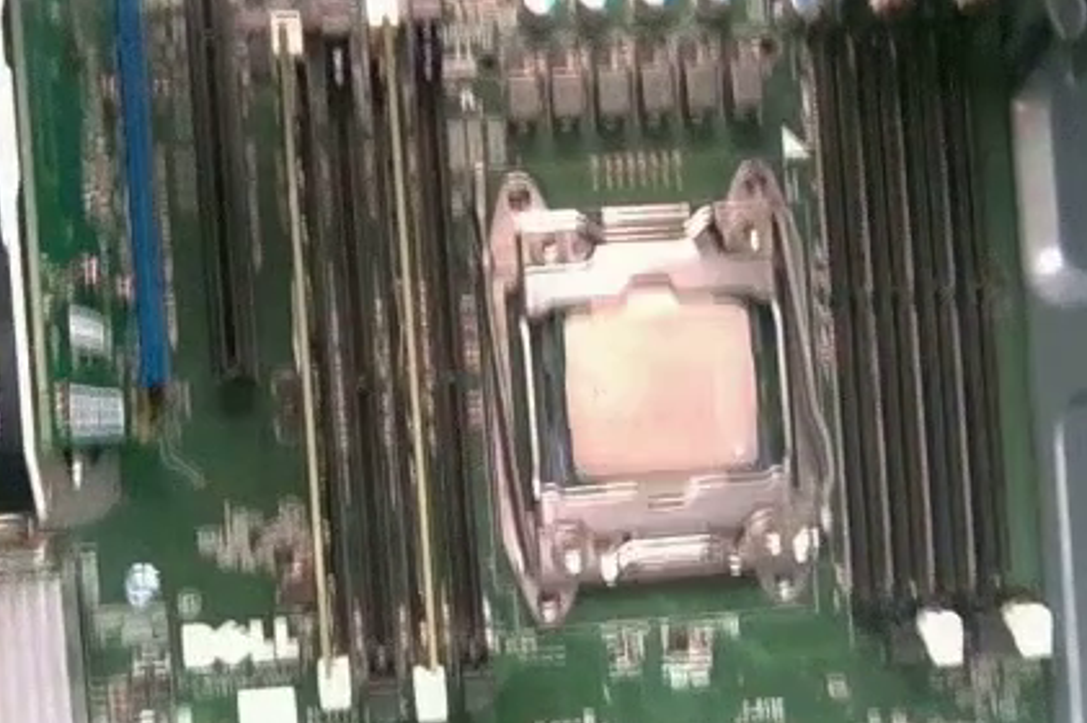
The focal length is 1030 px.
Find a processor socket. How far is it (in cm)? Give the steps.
Pixel: (657, 427)
Edge pixels: (645, 207), (668, 575)
Size in the image = sqrt((668 - 645)^2 + (575 - 207)^2) = 369 px
Physical size ≈ 8.5 cm
Distance = focal length * physical size / size in the image = 1030 * 8.5 / 369 = 23.7 cm
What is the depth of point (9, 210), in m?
0.165
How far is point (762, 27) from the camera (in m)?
0.240
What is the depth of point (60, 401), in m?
0.171
